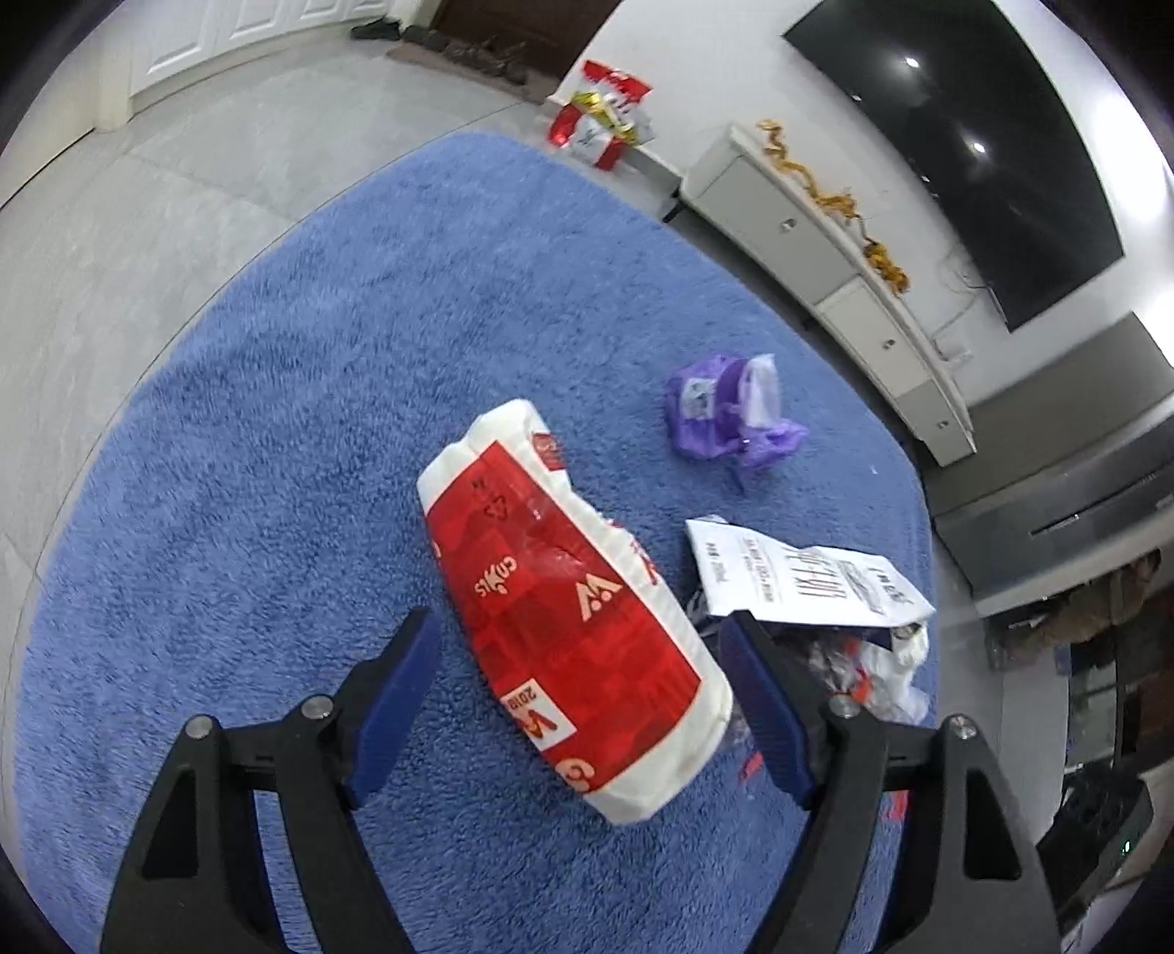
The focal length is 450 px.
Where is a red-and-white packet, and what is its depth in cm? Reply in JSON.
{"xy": [573, 617], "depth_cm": 12.2}
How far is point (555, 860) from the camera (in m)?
0.124
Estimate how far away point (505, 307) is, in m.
0.199
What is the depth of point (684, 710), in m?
0.118
